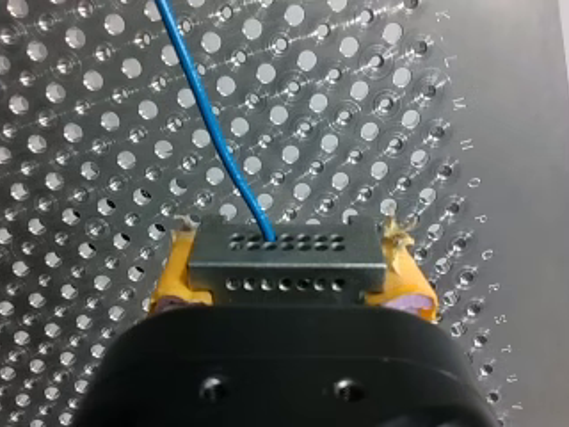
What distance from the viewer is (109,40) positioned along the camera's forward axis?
0.252 m

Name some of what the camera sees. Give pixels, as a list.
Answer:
- grey connector [283, 262]

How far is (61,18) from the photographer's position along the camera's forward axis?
24.9 centimetres

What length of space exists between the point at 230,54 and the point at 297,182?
0.070 m

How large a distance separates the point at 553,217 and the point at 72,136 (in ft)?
0.815

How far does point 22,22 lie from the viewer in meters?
0.250

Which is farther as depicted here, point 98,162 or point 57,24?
point 98,162

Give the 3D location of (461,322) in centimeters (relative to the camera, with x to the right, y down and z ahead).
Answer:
(9.8, 6.1, 29.6)

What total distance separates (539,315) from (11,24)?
0.307 m

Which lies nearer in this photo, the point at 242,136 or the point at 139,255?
the point at 242,136

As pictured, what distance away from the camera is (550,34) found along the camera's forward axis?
0.801 ft

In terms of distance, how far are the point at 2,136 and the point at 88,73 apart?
0.056m

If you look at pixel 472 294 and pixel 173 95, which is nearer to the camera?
pixel 173 95

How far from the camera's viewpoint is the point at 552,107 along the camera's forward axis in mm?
255

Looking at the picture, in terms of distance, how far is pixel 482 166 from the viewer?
26.6 centimetres

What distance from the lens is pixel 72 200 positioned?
0.918 feet

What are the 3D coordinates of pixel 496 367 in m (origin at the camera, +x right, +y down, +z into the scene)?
(0.122, 0.088, 0.305)

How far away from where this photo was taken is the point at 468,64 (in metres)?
0.250
